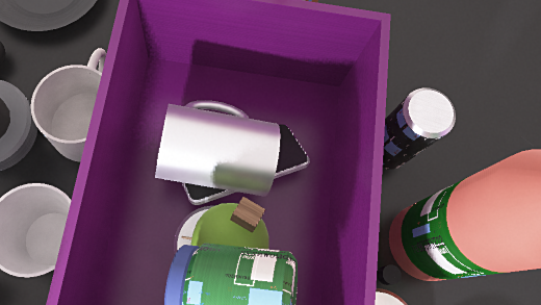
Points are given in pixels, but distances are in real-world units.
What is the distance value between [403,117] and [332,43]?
10.9cm

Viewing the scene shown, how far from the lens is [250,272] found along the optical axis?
0.43 m

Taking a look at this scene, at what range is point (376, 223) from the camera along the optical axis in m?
0.48

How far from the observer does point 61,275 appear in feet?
1.42

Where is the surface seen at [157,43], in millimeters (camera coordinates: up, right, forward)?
(129, -133, 631)

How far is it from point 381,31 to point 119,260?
0.37 m

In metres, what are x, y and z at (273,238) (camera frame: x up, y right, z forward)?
(-0.097, 0.002, 0.630)

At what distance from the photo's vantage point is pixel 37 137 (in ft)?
2.06

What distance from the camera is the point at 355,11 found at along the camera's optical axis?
532mm

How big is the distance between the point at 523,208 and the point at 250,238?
0.749 feet

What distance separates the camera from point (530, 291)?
2.148 ft

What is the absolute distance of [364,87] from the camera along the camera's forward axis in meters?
0.56

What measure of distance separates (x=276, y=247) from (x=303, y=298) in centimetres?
6.2

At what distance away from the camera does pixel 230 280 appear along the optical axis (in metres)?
0.43

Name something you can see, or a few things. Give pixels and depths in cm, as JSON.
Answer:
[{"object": "bottle", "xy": [515, 217], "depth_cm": 41.3}, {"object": "cup", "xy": [27, 229], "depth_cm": 59.4}, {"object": "cap", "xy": [389, 275], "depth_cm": 61.9}]
